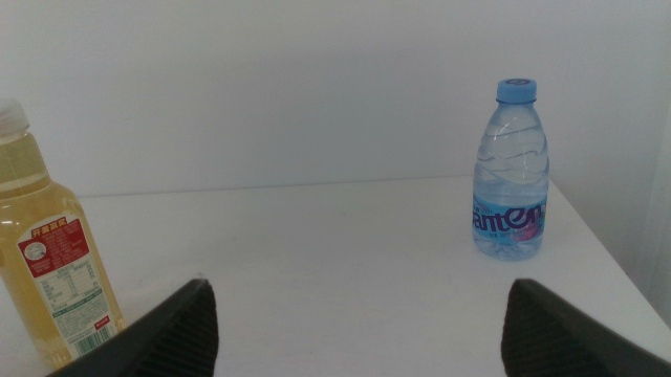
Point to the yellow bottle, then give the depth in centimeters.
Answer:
(47, 273), 31.1 centimeters

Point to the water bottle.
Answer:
(512, 172)

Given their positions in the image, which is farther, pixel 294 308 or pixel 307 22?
pixel 307 22

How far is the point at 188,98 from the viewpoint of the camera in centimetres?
60.1

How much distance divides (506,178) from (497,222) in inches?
1.66

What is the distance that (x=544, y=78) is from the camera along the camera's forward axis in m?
0.565

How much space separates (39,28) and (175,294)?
1.983ft

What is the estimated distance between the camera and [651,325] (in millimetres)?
355

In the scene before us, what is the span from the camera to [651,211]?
2.034 feet

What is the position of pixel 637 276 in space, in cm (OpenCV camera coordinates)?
(43.3, 12.1, 66.5)

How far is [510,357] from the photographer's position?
115mm

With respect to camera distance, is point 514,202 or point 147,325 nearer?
point 147,325

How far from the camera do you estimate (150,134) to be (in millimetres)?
626

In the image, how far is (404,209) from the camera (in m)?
0.562

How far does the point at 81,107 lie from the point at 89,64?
60mm

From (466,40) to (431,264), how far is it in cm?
27.0

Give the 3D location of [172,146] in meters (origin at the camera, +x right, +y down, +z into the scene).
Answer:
(-0.208, -0.060, 0.632)

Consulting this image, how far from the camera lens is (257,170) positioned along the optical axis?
64.1 cm

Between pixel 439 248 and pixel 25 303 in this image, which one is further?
pixel 439 248
